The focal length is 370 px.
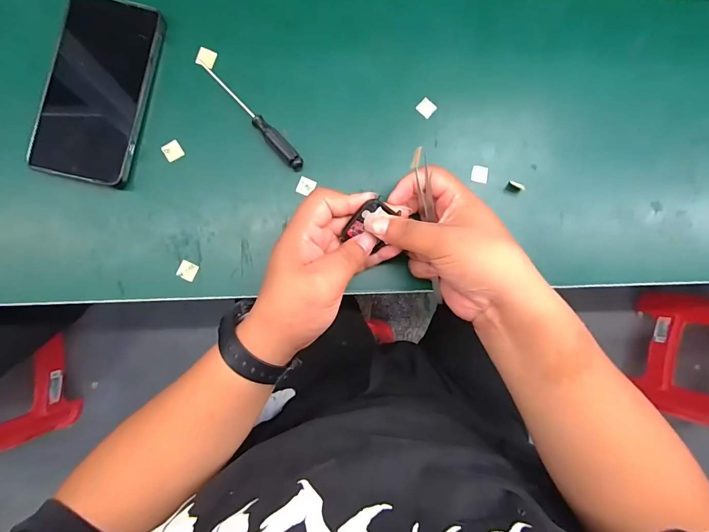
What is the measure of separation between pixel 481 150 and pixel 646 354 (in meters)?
1.078

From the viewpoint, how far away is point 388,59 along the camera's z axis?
36.0 centimetres

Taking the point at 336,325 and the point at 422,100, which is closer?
the point at 422,100

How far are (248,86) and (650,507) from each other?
465 mm

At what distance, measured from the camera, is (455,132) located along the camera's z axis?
0.364 meters

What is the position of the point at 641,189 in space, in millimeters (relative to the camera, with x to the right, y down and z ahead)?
(293, -78, 381)

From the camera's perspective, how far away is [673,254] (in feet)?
1.270

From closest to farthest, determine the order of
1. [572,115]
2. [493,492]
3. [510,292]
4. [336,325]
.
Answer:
[510,292] < [493,492] < [572,115] < [336,325]

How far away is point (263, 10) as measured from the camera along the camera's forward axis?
1.141 ft

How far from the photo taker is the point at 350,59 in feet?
1.181

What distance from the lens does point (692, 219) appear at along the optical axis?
1.265 ft

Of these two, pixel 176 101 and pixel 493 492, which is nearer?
pixel 493 492

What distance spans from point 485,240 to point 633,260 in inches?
8.83

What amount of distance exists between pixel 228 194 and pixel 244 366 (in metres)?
0.155

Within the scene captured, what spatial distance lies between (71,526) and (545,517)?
1.115 feet

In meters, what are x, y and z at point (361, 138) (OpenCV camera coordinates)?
(0.007, -0.124, 0.361)

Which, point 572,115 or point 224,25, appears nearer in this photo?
point 224,25

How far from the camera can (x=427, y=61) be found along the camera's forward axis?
36.0cm

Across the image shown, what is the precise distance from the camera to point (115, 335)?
99.6 cm

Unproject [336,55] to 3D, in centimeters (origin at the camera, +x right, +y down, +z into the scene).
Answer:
(-1.8, -20.4, 35.8)

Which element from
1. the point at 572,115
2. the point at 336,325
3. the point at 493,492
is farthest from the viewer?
the point at 336,325

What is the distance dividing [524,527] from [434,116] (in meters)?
0.342

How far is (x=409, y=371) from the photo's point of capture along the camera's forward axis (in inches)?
20.15
